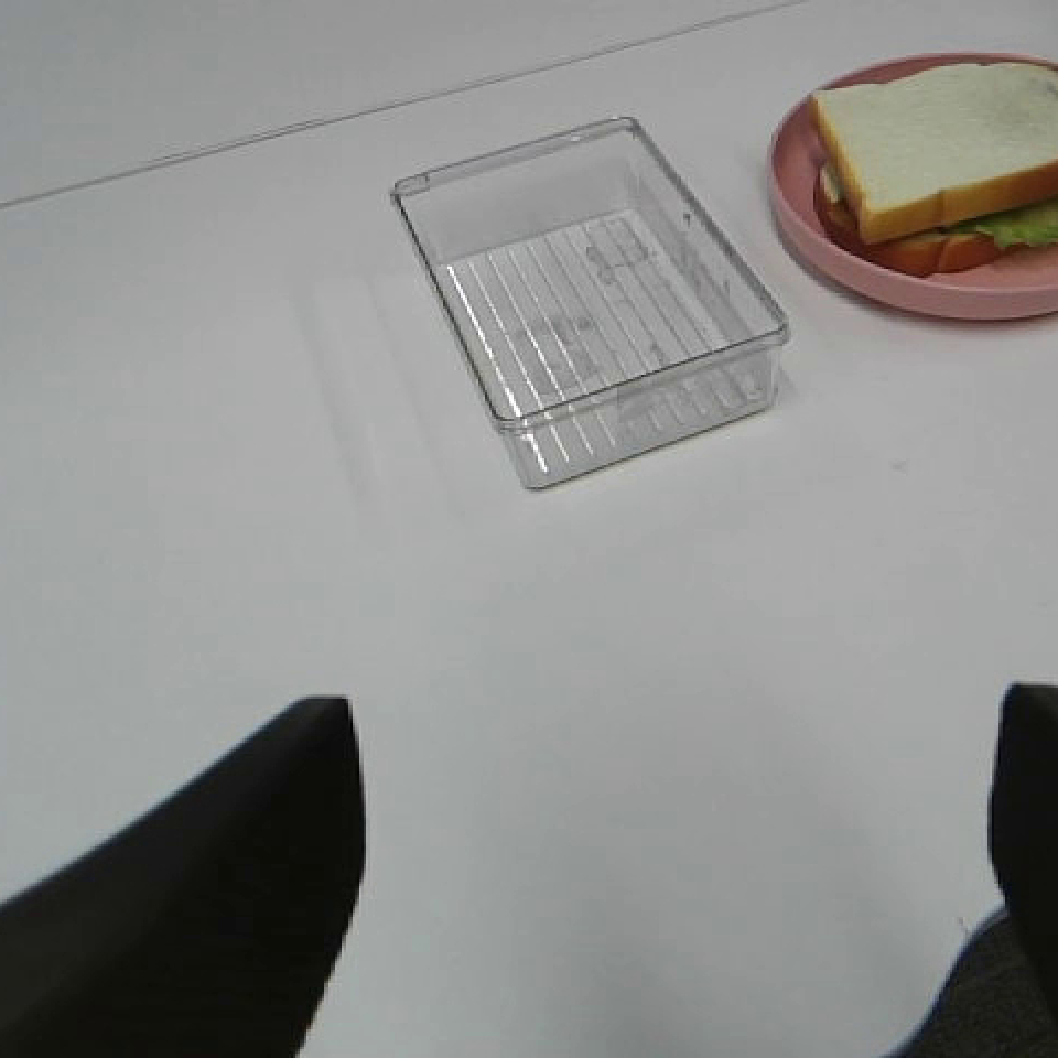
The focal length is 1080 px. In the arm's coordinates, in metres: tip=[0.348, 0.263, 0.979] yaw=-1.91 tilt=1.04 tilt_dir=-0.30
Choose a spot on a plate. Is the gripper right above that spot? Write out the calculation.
Plate: at (975, 287)
Where the gripper would land: below the image
Error right in the image: about 0.131 m
Error up in the image: about 0.335 m
Image right, in the arm's axes = (cos(yaw), sin(yaw)) = (cos(-1.91), sin(-1.91)) = (-0.333, -0.943)
Image up, in the arm's axes = (-sin(yaw), cos(yaw)) = (0.943, -0.333)
Move = error right * image right + error up * image up = 0.131 * (-0.333, -0.943) + 0.335 * (0.943, -0.333) = (0.272, -0.235) m
Target = tip + move = (0.348, 0.263) + (0.272, -0.235) = (0.620, 0.028) m
Length of the move = sqrt(0.272^2 + (-0.235)^2) = 0.359 m
Lined up (within 0.02 m)? 0.359 >= 0.02, so no
